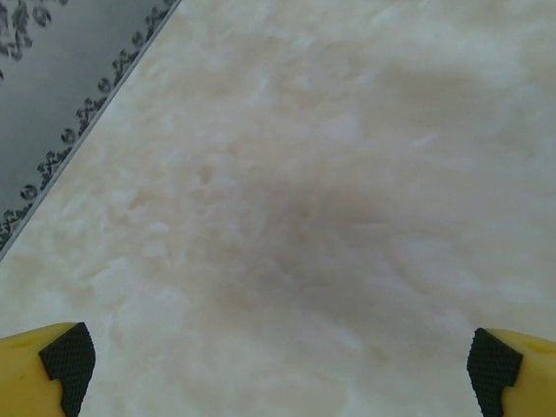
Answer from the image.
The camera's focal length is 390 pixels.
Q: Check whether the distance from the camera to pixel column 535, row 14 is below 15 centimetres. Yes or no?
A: no
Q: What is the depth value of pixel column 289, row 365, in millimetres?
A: It's about 191 millimetres away.
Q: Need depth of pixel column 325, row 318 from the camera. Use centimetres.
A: About 19.6 centimetres.
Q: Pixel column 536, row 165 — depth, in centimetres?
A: 20.2 centimetres, roughly.
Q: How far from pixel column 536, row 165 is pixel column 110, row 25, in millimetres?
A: About 348 millimetres, straight-line.
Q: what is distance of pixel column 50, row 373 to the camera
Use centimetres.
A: Its depth is about 7.9 centimetres.
